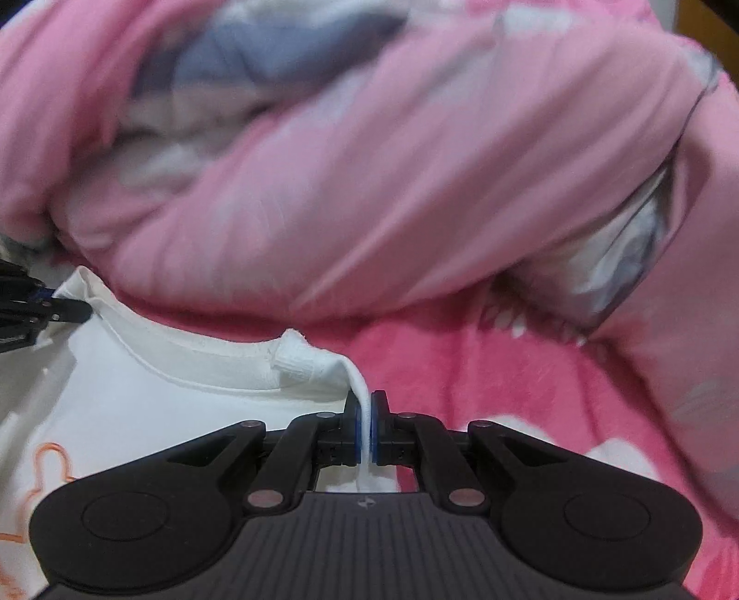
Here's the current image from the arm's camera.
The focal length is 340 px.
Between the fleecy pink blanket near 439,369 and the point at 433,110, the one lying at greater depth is the fleecy pink blanket near 439,369.
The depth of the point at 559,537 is 4.3 cm.
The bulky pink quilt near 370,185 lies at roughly 15.3 cm from the camera.
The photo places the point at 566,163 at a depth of 12.8 cm.
